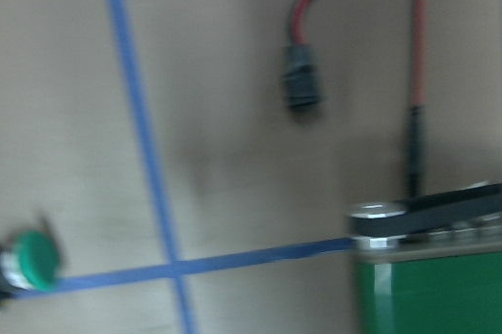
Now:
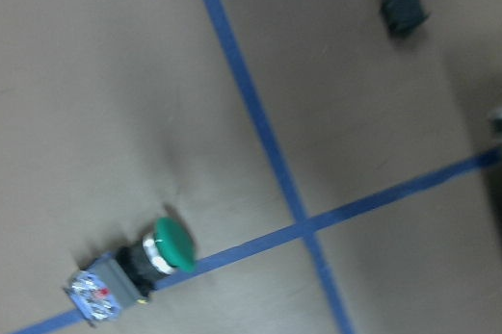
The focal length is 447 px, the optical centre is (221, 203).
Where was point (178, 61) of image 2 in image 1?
[80, 82]
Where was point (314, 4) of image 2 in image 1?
[223, 60]
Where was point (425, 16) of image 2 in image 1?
[321, 99]
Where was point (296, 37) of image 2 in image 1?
[199, 87]
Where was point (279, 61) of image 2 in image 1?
[179, 106]
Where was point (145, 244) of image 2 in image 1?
[2, 255]
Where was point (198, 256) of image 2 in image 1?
[66, 275]
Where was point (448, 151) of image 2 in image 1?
[322, 227]
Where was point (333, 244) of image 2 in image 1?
[199, 290]
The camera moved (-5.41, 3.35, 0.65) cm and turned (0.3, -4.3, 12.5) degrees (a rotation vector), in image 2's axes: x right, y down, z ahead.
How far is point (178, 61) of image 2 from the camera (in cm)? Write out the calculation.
Same point in image 1: (80, 82)
Lens distortion: small
Corrected for the turn = (80, 82) rotated by (-0.3, 4.3, -12.5) degrees = (94, 116)
Shift in x = 94 - 178 = -84 px
Pixels from centre = 94 - 221 = -127 px
Depth = (focal length × move right - pixels from centre × move ahead) / shift = (447 × (-5.41) - (-127) × 0.65) / (-84) = (-2418.27 - (-82.55)) / (-84) = -2335.72 / (-84) = 27.8 cm
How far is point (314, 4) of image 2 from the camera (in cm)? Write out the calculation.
Same point in image 1: (223, 60)
Lens distortion: small
Corrected for the turn = (223, 60) rotated by (-0.3, 4.3, -12.5) degrees = (226, 62)
Shift in x = 226 - 314 = -88 px
Pixels from centre = 226 - 221 = 5 px
Depth = (focal length × move right - pixels from centre × move ahead) / shift = (447 × (-5.41) - 5 × 0.65) / (-88) = (-2418.27 - 3.25) / (-88) = -2421.52 / (-88) = 27.5 cm
